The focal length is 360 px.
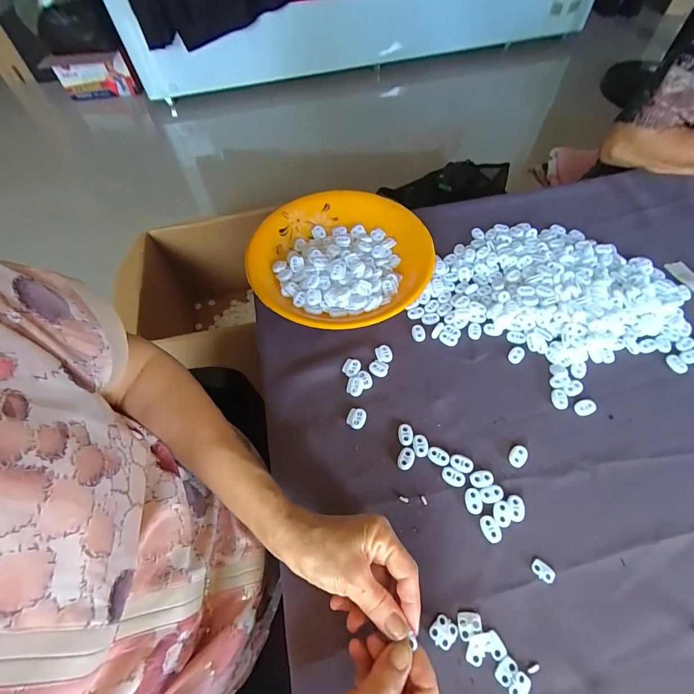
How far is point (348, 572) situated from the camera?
258 mm

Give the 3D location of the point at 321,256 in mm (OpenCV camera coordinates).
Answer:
(-34, -122, 490)

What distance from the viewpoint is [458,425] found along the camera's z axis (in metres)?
0.392

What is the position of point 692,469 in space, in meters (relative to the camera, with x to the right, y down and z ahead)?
(0.347, 0.123, 0.362)

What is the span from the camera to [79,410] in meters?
0.221

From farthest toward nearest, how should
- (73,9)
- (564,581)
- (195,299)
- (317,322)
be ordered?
1. (73,9)
2. (195,299)
3. (317,322)
4. (564,581)

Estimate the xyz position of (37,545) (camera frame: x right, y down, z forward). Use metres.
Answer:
(-0.151, 0.097, 0.176)

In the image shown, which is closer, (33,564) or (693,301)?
(33,564)

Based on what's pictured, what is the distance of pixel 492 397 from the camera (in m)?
0.409

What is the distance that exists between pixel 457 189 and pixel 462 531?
75.4 centimetres

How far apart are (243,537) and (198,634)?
71 mm

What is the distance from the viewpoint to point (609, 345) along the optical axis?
43.2 cm

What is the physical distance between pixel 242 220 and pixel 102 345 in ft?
2.460

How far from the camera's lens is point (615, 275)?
47.9cm

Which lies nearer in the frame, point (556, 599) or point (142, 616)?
point (142, 616)

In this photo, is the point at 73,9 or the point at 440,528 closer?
the point at 440,528

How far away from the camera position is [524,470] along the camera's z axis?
1.199 ft

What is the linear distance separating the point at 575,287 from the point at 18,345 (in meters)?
0.547

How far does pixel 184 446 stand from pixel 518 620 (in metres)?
0.320

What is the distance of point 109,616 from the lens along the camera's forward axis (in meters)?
0.205

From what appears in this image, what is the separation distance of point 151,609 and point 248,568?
0.082 meters

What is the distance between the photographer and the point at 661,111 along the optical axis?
0.572 meters

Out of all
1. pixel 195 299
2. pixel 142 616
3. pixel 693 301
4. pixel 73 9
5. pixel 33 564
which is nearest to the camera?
pixel 33 564
